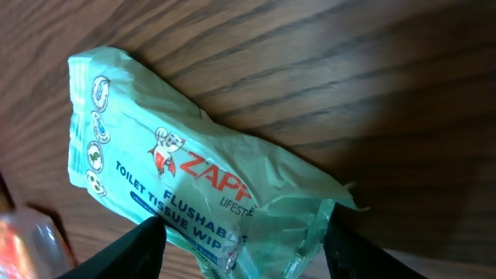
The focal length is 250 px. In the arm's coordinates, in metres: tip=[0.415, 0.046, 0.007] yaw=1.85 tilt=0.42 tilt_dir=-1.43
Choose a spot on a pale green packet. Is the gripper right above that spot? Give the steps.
Pale green packet: pixel (163, 163)
Where the gripper would land: (245, 230)
Error right in the picture ≈ -0.030 m
Error up in the picture ≈ 0.024 m
Picture right, in the arm's axes = (cos(yaw), sin(yaw)) = (cos(1.85), sin(1.85)) = (-0.276, 0.961)
Picture up, in the arm's axes = (-sin(yaw), cos(yaw)) = (-0.961, -0.276)
Move = error right × picture right + error up × picture up = -0.030 × (-0.276, 0.961) + 0.024 × (-0.961, -0.276) = (-0.015, -0.035) m
Goal = tip + move = (0.415, 0.046) + (-0.015, -0.035) = (0.400, 0.011) m
Length of the move = √((-0.015)² + (-0.035)²) = 0.038 m
Lined up (within 0.02 m)? 0.038 ≥ 0.02, so no
